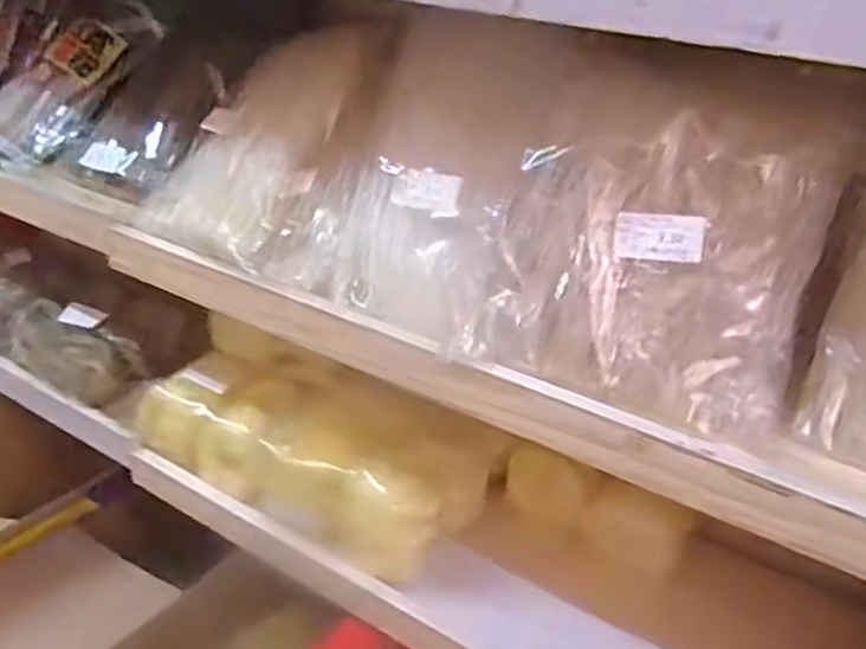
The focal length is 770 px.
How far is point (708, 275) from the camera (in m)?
0.50
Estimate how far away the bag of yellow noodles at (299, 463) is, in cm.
84.8
